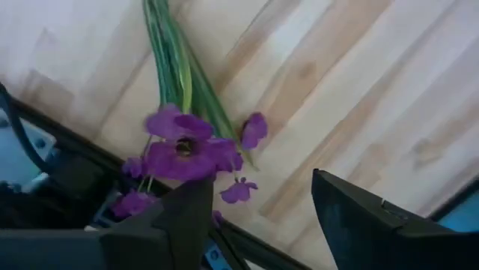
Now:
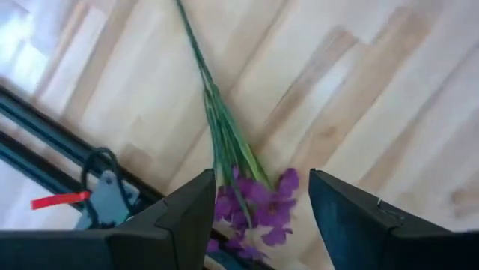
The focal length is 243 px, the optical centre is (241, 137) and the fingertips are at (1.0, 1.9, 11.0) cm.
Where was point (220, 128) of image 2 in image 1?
[168, 54]
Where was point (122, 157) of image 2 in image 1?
[24, 90]
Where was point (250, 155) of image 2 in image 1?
[210, 98]
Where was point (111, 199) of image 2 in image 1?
[7, 149]
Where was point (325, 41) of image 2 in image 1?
out of view
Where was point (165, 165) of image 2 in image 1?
[93, 105]
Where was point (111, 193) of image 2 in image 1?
[5, 141]
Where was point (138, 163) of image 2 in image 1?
[51, 100]
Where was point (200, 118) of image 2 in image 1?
[140, 43]
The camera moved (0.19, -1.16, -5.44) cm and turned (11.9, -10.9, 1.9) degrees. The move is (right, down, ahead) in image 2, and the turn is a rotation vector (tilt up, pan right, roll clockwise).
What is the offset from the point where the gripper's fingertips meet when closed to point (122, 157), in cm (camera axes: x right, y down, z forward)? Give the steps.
Same point in image 1: (24, 90)
Lens distortion: small
Without the rotation = (24, 90) rotated by (-11.9, 10.9, -1.9) degrees = (98, 149)
Shift in x = 98 − 122 = -24 px
Pixels from centre = 98 − 241 = -143 px
Depth = (focal length × move right − pixels from centre × move ahead) ÷ shift = (243 × 0.19 − (-143) × (-5.44)) ÷ (-24) = (46.17 − 777.92) ÷ (-24) = -731.75 ÷ (-24) = 30.5 cm
Right of the camera ≈ -15.1 cm
Down from the camera ≈ 2.6 cm
From the fingertips = (right, down, depth) − fingertips = (-15.1, 2.6, 30.5) − (1.0, 1.9, 11.0) = (-16.1, 0.7, 19.5) cm
Between the fingers? no
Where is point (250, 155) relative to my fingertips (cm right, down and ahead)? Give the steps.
Same point in image 1: (210, 98)
Lens distortion: small
Without the rotation = (210, 98) rotated by (-11.9, 10.9, -1.9) degrees = (256, 149)
Shift in x = 256 − 250 = 6 px, too small to triangulate
Estimated depth ≈ 27.2 cm
Right of the camera = (x − centre x) × depth ÷ focal length = (250 − 241) × 27.2 ÷ 243 = 1.0 cm
Down from the camera = (y − centre y) × depth ÷ focal length = (155 − 137) × 27.2 ÷ 243 = 2.0 cm
From the fingertips = (right, down, depth) − fingertips = (1.0, 2.0, 27.2) − (1.0, 1.9, 11.0) = (0.0, 0.1, 16.2) cm
Between the fingers? no
